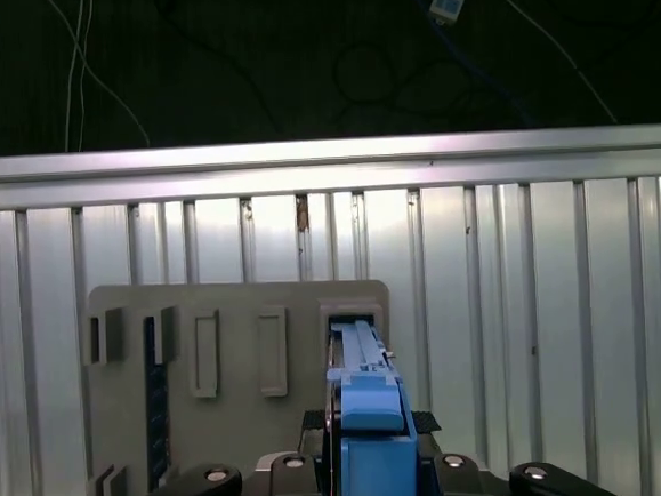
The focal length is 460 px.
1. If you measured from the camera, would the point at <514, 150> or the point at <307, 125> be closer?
the point at <514, 150>
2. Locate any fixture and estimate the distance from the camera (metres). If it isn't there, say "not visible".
<235, 309>, 0.312 metres
